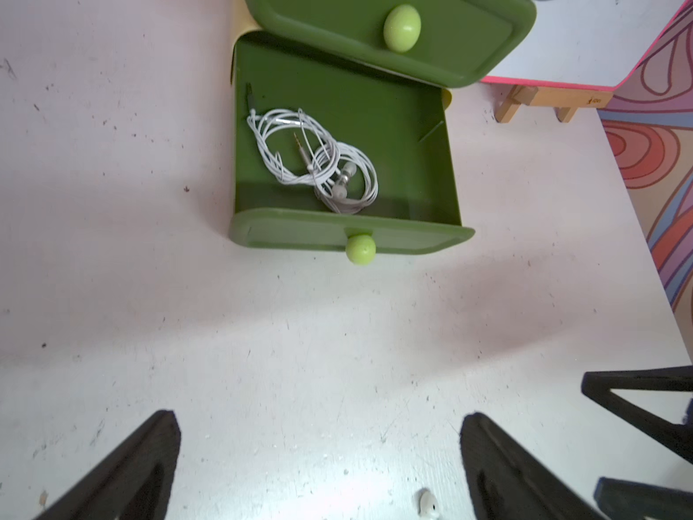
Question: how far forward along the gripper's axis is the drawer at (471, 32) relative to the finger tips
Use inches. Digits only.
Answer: 7.6

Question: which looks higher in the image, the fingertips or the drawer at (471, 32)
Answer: the drawer at (471, 32)

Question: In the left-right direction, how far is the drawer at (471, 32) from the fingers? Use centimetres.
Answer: right: 10.2

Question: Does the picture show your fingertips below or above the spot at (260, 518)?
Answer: above

